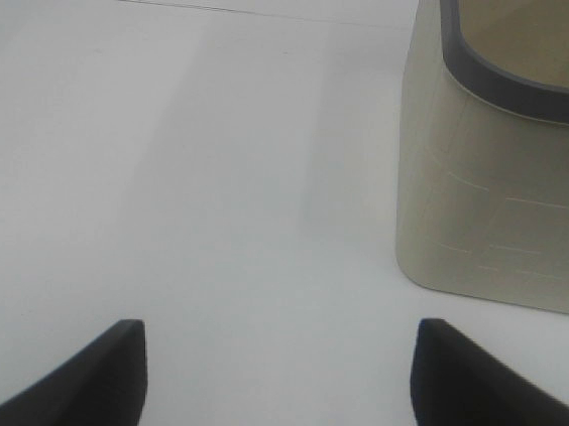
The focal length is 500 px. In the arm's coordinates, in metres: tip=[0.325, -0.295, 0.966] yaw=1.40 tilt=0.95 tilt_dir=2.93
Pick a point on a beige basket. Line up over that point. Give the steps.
Beige basket: pixel (501, 201)
Spot straight below the gripper: below the picture
Error right in the picture: about 0.155 m
Error up in the picture: about 0.153 m
Picture right, in the arm's axes = (cos(yaw), sin(yaw)) = (cos(1.40), sin(1.40)) = (0.170, 0.985)
Picture up, in the arm's axes = (-sin(yaw), cos(yaw)) = (-0.985, 0.170)
Move = error right * picture right + error up * picture up = 0.155 * (0.170, 0.985) + 0.153 * (-0.985, 0.170) = (-0.124, 0.179) m
Goal = tip + move = (0.325, -0.295) + (-0.124, 0.179) = (0.201, -0.116) m
Length of the move = sqrt((-0.124)^2 + 0.179^2) = 0.218 m
Lined up before the move (within 0.02 m)? 0.218 >= 0.02, so no
